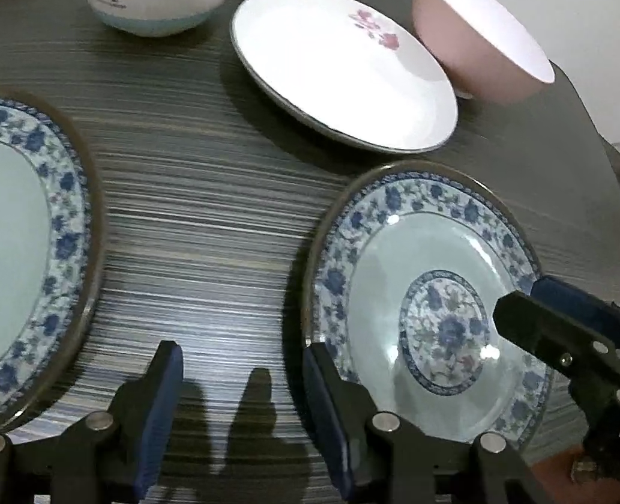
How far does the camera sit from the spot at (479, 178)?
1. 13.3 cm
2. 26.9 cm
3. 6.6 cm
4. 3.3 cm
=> 2
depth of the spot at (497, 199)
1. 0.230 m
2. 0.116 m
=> 1
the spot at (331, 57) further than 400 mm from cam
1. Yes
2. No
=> 2
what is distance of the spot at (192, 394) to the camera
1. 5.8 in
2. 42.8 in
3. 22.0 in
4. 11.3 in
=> 1
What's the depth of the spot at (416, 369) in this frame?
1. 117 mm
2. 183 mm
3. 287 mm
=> 2
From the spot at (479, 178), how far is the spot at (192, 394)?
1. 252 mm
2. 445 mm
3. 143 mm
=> 1
